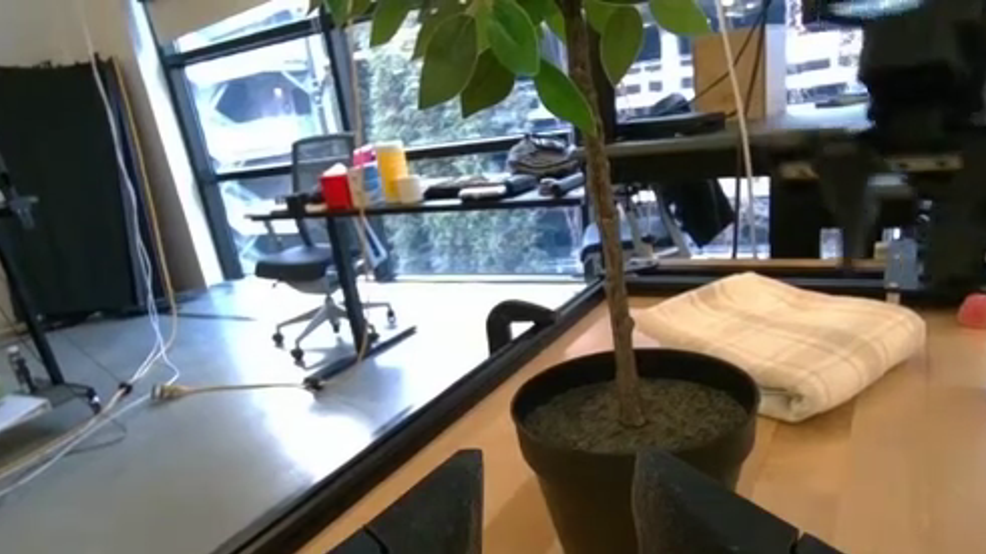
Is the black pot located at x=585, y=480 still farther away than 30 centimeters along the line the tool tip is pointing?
No
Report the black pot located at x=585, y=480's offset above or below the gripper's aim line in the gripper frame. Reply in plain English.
The TCP, moving up or down in the end effector's frame to center on the black pot located at x=585, y=480, needs to go 8.9 centimeters down.
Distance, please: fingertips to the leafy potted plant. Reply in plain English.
The leafy potted plant is located 22.3 centimeters from the end effector's fingertips.
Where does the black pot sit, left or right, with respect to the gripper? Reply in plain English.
Measured against the claw, the black pot lies right.
